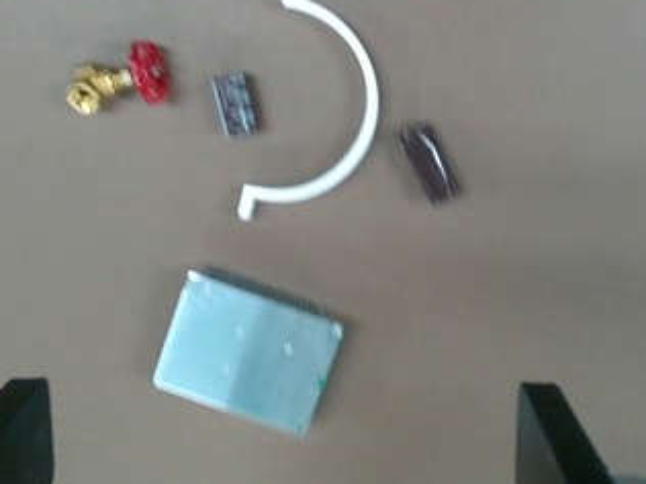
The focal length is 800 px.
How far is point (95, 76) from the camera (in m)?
0.624
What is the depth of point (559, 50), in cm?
64.2
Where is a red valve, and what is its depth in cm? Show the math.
Position in the image: (148, 62)
Edge pixels: (145, 42), (155, 102)
Size in the image = √((155 − 145)² + (102 − 42)²) = 61 px
Physical size ≈ 4.8 cm
Distance = focal length × physical size / size in the image = 800 × 4.8 / 61 = 63.0 cm
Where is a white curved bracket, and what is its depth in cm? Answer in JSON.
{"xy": [274, 195], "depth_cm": 63.6}
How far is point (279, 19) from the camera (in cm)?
64.3
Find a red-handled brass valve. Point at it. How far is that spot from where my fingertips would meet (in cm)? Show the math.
Where the fingertips would meet: at (283, 426), depth ≈ 16.4 cm
Red-handled brass valve: at (97, 82), depth ≈ 62.2 cm
Forward = object depth − fingertip depth = 62.2 − 16.4 = 45.8 cm
Right of the fingertips ≈ -17.5 cm
Down from the fingertips ≈ -9.7 cm
Straight-line distance = √(forward² + right² + down²) = √(45.8² + (-17.5)² + (-9.7)²) = 50.0 cm
